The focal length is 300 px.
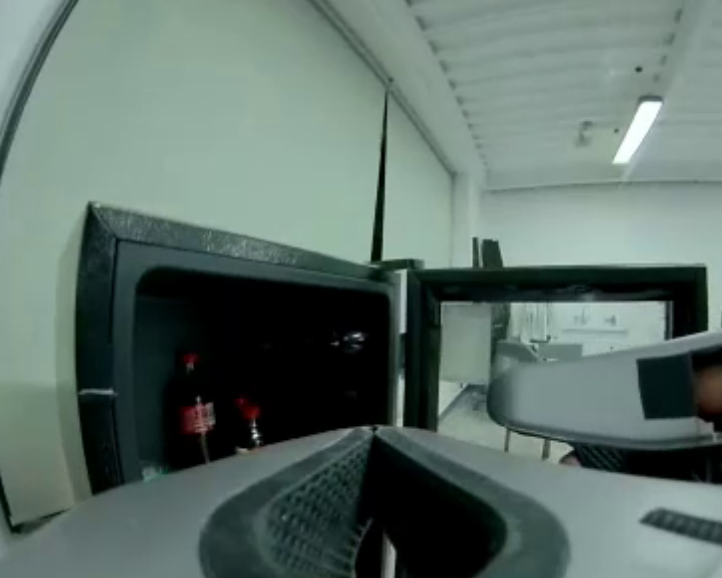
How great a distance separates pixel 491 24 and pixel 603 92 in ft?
4.611

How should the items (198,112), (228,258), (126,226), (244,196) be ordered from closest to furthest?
(126,226) → (228,258) → (198,112) → (244,196)

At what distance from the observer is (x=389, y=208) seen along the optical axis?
2.067 metres

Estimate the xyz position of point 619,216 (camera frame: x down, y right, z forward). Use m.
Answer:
(-1.003, 3.591, 3.325)

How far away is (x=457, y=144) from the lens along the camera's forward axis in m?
2.929

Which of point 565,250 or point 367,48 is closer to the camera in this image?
point 367,48

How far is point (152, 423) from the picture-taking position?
429 mm

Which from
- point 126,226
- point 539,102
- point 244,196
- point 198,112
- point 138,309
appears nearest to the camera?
point 126,226

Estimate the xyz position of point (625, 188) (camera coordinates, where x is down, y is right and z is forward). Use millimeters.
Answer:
(-1423, 3746, 3290)

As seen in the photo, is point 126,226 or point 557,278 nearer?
point 126,226

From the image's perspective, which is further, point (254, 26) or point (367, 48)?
point (367, 48)

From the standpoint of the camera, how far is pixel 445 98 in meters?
2.407

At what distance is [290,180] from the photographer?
1.264 m

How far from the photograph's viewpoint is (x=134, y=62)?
63.4cm

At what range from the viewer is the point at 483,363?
387 millimetres

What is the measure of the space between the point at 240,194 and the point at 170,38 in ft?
1.944

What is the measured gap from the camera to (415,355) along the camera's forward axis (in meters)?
0.401

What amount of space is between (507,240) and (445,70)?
2.660 meters

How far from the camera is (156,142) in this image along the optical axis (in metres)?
0.750

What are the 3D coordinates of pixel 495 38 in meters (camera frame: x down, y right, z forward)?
(-1.904, 1.007, 1.751)

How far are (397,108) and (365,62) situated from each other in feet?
1.677

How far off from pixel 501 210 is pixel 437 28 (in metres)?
2.987

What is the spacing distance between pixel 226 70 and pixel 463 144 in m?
2.819
